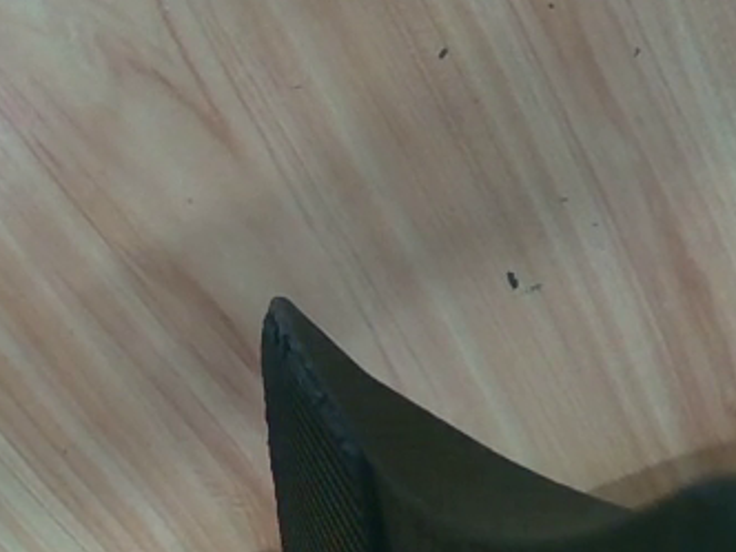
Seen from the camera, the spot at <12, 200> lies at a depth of 19.3 cm.
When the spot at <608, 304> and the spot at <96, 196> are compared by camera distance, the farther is the spot at <608, 304>.
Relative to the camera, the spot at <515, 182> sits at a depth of 21.2 cm.
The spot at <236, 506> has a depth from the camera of 23.2 cm.
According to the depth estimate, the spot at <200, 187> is 20.0 cm from the camera.
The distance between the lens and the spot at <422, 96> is 20.1 cm.
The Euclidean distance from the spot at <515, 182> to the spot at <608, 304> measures 3.7 cm.
